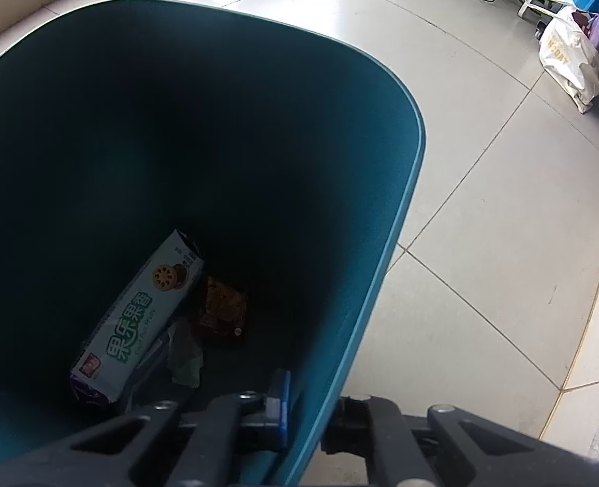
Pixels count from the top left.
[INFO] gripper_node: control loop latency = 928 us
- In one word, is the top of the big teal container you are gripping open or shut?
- Open
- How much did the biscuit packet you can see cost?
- Can't tell from the photo
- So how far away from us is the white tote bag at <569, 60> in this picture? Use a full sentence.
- Seen from the camera, the white tote bag at <569, 60> lies at a depth of 67.4 centimeters.
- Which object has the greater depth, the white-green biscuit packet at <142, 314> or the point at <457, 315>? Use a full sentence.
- Seen from the camera, of the white-green biscuit packet at <142, 314> and the point at <457, 315> the further one is the point at <457, 315>.
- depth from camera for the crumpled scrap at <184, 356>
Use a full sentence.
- From the viewpoint of this photo, the crumpled scrap at <184, 356> is 32.5 centimeters away.
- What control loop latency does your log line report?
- 928 us
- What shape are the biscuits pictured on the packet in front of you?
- Round
